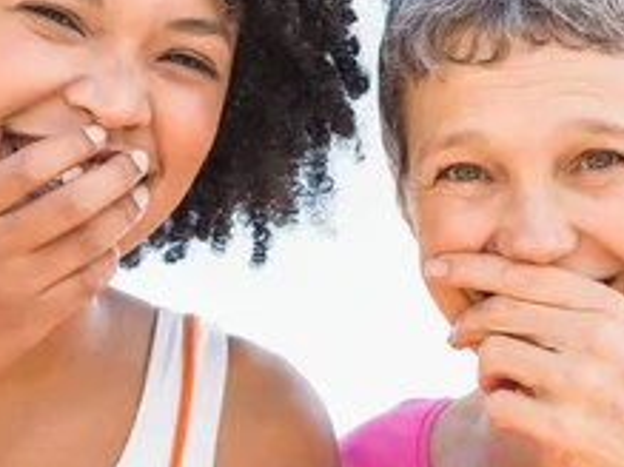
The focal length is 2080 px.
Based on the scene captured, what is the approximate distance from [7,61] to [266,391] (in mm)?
752

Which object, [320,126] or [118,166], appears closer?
[118,166]

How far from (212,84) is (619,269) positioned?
674 millimetres

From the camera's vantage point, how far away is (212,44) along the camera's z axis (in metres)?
3.18

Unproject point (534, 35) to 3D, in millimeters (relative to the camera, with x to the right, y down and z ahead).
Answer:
(325, -290, 3087)

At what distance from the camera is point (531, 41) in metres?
3.09

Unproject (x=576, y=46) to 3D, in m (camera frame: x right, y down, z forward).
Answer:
(0.39, -0.27, 3.09)

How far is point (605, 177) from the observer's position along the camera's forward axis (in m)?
3.12

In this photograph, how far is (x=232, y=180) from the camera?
3940mm

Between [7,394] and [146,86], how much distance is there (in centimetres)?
61

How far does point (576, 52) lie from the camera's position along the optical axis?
10.1ft

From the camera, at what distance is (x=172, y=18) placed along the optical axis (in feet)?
10.2

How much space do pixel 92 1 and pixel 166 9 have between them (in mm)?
121

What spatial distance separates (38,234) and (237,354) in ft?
2.50

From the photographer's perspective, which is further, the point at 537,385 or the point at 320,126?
the point at 320,126

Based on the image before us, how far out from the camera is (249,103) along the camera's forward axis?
379 cm

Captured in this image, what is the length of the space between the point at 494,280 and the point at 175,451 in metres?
0.60

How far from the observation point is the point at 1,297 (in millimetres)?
2784

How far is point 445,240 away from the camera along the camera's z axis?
3.17m

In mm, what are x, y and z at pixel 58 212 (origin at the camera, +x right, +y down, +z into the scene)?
(-339, -29, 2774)
